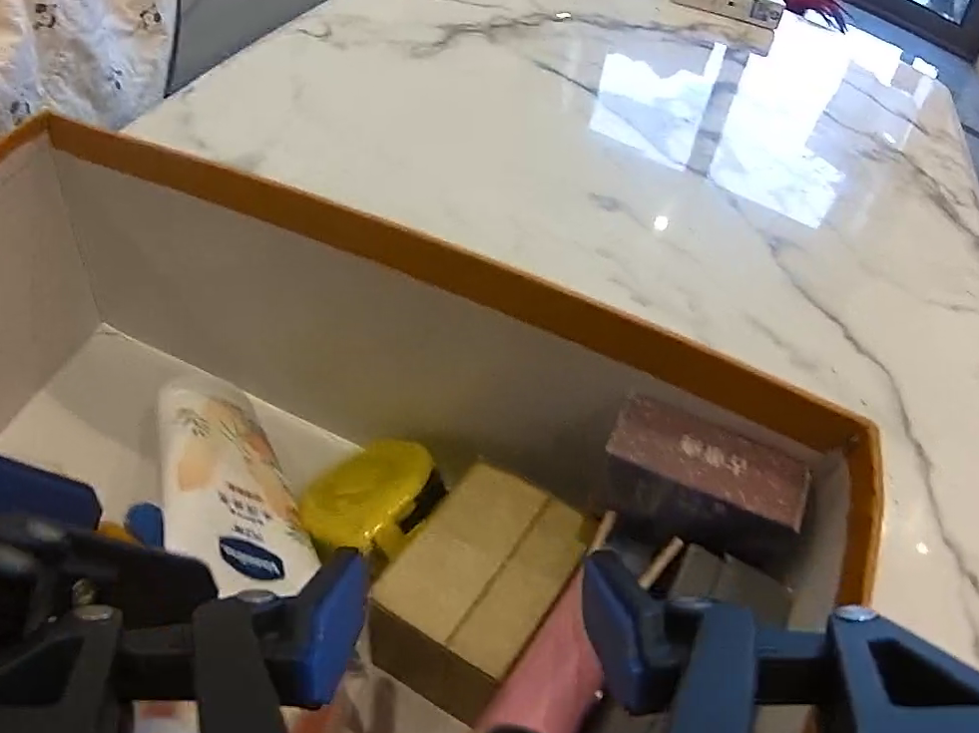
[request] Is the maroon box at (682, 475) narrow enough to fit between fingers that open to 13 mm?
[reply] nope
[request] Would the maroon box at (682, 475) need to be nudged right or left to be horizontally centred in the image?
[reply] left
